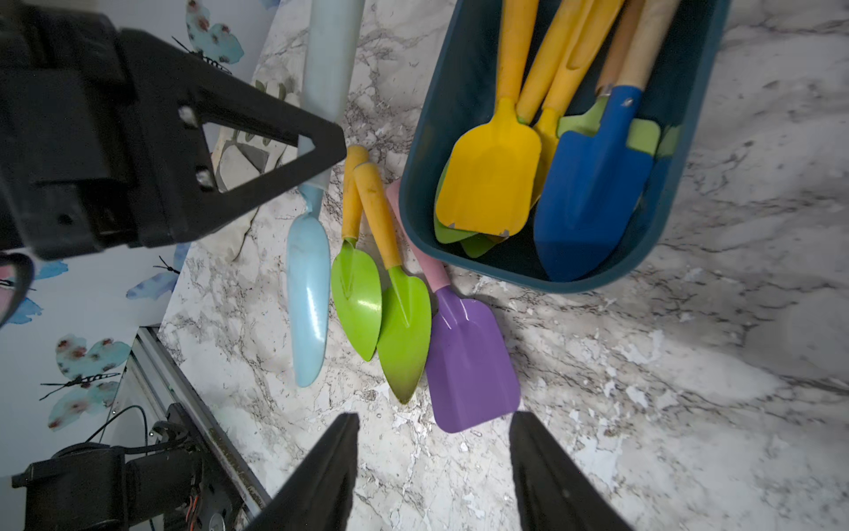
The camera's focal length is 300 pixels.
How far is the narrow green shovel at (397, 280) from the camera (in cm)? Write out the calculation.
Actual size ~ 16.8 cm
Edge pixels: (387, 199), (412, 394)
Size in the image = sqrt((412 - 387)**2 + (394 - 199)**2) = 197 px
Depth = focal length * actual size / size in the image = 300 * 16.8 / 197 = 25.6 cm
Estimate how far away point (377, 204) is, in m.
0.28
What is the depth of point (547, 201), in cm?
20.6
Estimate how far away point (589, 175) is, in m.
0.20
